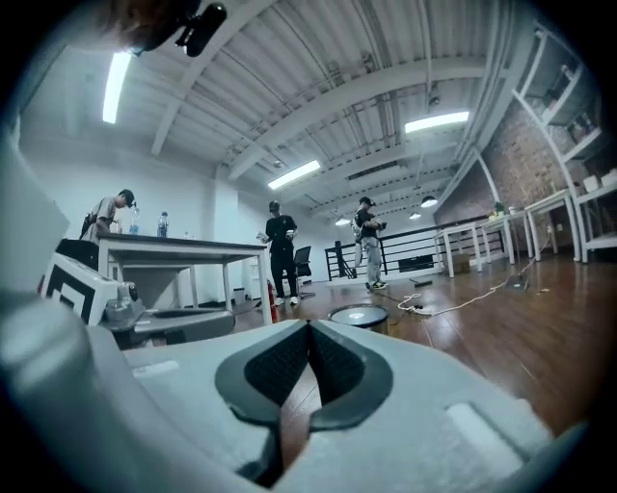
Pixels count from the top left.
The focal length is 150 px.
depth to the spot at pixel (426, 301)	1.13 m.
distance from camera to the spot at pixel (425, 289)	1.54 m.
est. distance the spot at pixel (213, 162) to the spot at pixel (328, 203)	4.07 m.
measured depth of the spot at pixel (230, 191)	2.82 m.
Euclidean the spot at pixel (342, 113)–the spot at pixel (230, 191)	2.70 m.
